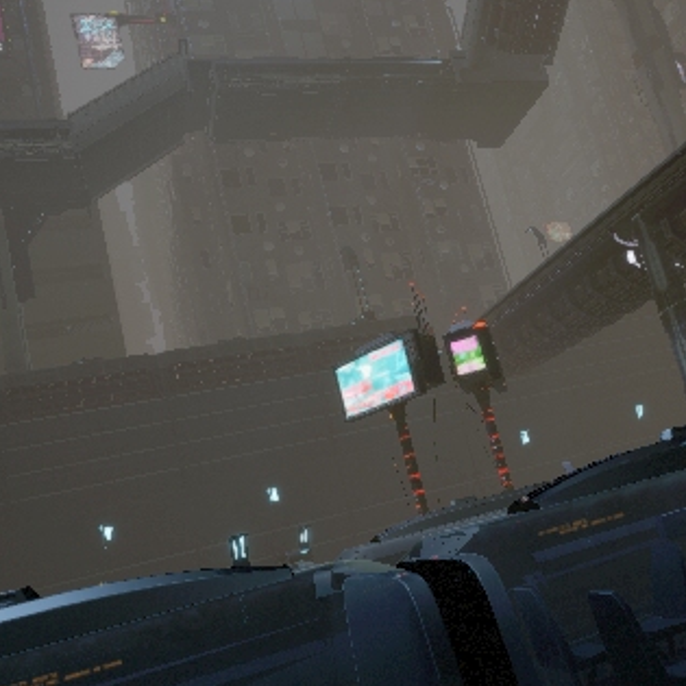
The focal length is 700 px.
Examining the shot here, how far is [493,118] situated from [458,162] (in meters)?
7.97

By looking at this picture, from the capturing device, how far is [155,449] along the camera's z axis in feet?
89.8

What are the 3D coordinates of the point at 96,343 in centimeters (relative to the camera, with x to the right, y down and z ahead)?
(-1291, 14, 3889)

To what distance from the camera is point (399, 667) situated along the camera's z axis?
4.57m

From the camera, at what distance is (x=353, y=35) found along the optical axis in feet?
164

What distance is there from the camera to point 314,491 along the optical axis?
28379 mm

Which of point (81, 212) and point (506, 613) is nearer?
point (506, 613)

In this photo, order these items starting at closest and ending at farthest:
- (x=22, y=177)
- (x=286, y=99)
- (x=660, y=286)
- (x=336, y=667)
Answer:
(x=336, y=667)
(x=660, y=286)
(x=22, y=177)
(x=286, y=99)

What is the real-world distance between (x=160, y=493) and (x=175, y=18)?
32.1 metres

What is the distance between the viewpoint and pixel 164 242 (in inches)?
3251

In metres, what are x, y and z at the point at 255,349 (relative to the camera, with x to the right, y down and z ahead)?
(-3.54, 0.36, 30.07)

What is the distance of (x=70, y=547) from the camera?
25.9 metres

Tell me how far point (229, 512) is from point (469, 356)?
46.6ft

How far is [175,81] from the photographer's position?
111 ft

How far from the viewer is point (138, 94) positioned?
33.2 meters

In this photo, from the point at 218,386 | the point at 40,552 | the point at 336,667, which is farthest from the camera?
the point at 218,386

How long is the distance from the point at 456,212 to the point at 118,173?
819 inches

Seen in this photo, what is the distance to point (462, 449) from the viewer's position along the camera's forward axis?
99.6ft

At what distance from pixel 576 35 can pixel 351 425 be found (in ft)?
225

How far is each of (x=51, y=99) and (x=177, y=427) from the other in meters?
25.8

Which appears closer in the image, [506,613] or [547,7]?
[506,613]

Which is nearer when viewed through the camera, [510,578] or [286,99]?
[510,578]

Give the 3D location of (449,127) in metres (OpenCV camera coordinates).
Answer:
(6.41, -12.49, 41.23)
